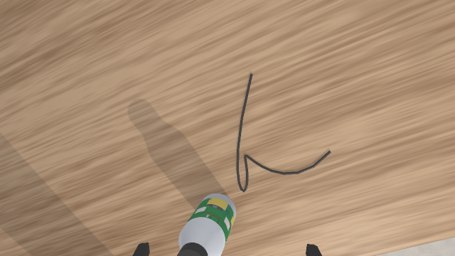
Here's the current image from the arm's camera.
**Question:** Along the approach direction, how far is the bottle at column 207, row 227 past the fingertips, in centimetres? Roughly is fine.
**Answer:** 15 cm

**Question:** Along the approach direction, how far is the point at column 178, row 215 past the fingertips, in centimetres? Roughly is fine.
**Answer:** 23 cm

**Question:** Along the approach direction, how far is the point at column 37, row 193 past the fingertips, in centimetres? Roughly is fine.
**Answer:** 28 cm

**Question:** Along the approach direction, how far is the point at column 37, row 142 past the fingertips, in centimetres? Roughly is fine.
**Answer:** 30 cm

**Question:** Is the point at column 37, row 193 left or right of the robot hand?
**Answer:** left

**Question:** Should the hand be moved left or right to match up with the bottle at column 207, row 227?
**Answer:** left

